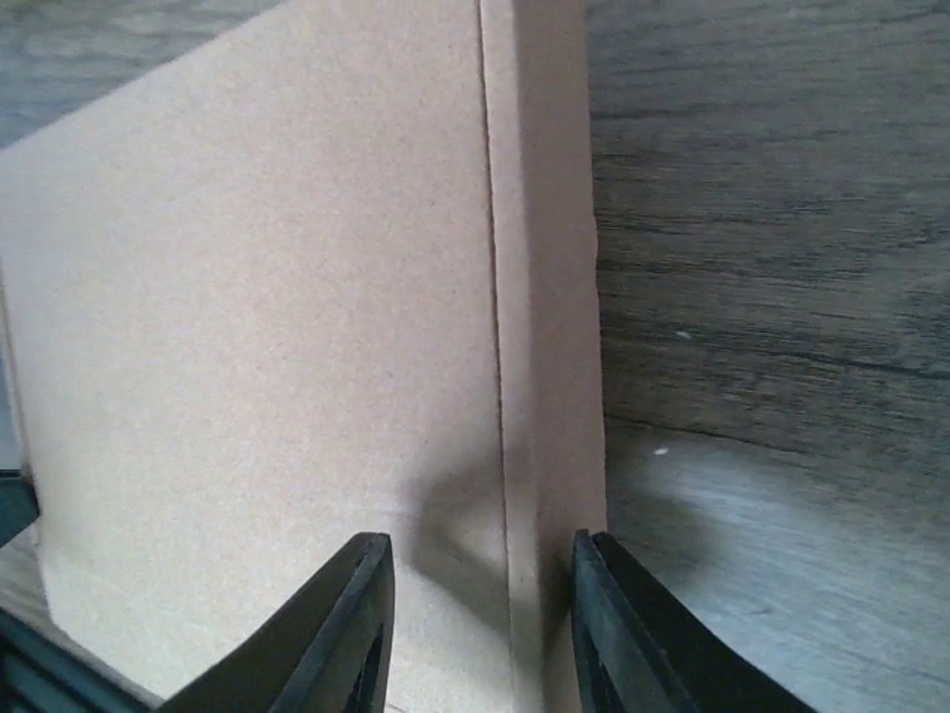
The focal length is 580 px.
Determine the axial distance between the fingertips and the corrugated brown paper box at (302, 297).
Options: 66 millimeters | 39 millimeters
39 millimeters
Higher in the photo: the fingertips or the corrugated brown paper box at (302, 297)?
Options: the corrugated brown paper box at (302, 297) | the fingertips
the corrugated brown paper box at (302, 297)
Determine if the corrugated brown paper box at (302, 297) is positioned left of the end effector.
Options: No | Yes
Yes
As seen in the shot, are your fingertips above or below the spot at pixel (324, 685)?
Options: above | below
above
